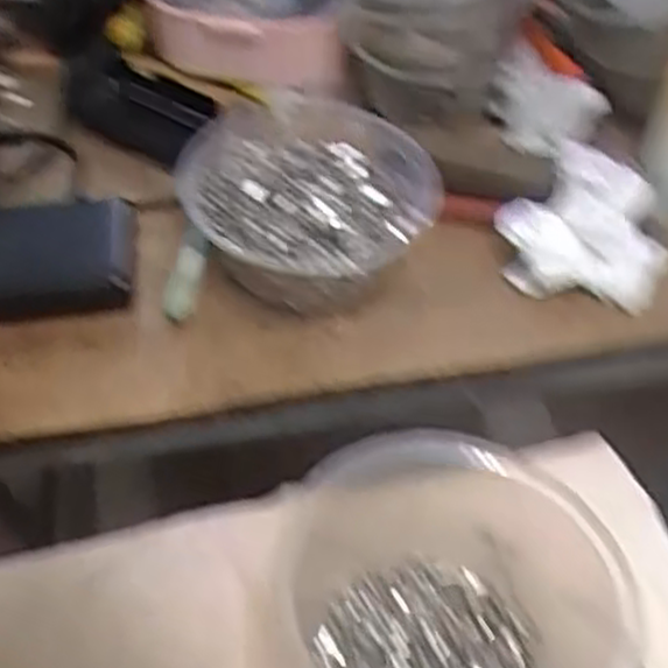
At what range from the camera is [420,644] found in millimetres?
411

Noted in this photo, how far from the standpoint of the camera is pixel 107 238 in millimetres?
537

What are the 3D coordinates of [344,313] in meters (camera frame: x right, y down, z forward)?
(0.006, -0.012, 0.507)

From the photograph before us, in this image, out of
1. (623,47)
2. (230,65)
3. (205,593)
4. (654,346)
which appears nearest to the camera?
(205,593)

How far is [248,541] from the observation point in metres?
0.45

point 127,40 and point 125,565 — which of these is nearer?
point 125,565

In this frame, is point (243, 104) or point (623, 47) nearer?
point (623, 47)

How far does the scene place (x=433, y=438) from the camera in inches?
16.07

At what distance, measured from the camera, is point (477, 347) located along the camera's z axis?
0.51 metres

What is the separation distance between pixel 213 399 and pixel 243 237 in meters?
0.09

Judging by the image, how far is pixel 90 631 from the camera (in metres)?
0.42

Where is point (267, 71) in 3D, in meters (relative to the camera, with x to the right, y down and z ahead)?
(-0.049, -0.192, 0.668)

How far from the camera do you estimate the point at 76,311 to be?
0.52 meters

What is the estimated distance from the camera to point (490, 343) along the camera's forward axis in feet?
1.66

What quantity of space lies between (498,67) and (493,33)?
1.38 inches

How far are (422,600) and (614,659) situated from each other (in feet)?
0.32

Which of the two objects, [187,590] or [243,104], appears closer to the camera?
[187,590]

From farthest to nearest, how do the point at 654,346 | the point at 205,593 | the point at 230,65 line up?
the point at 230,65 → the point at 654,346 → the point at 205,593

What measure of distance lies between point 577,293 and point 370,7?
227mm

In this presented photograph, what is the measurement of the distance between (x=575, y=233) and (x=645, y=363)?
0.283 ft

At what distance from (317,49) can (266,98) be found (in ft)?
0.20

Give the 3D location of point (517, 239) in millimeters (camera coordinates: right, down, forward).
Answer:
(105, -54, 525)

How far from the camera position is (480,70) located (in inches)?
23.76
